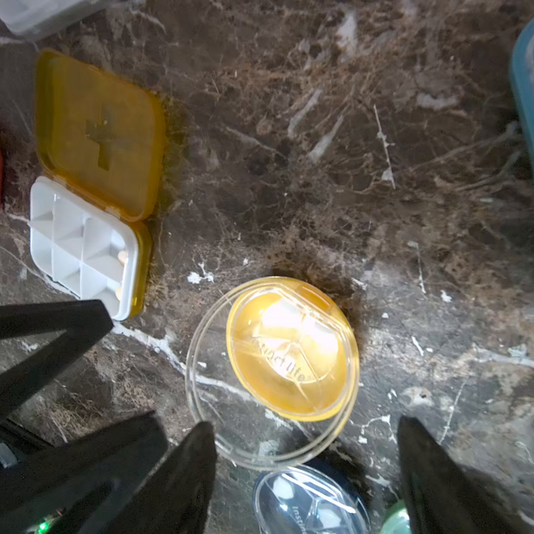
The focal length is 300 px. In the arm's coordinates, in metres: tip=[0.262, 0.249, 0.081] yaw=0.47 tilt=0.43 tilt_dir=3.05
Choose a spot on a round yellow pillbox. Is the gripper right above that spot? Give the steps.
Round yellow pillbox: pixel (288, 351)
Where the gripper would land: (352, 346)
Offset right in the image ≈ -0.037 m
Offset up in the image ≈ -0.013 m
Image right, in the arm's axes = (cos(yaw), sin(yaw)) = (cos(0.47), sin(0.47)) = (0.892, 0.453)
Image up, in the arm's axes = (-sin(yaw), cos(yaw)) = (-0.453, 0.892)
Move = offset right * image right + offset up * image up = -0.037 * (0.892, 0.453) + (-0.013) * (-0.453, 0.892) = (-0.027, -0.028) m
New position = tip + move = (0.262, 0.249) + (-0.027, -0.028) = (0.235, 0.221) m
Length of the move = sqrt((-0.027)^2 + (-0.028)^2) = 0.039 m
Lined up (within 0.02 m)? 0.039 >= 0.02, so no
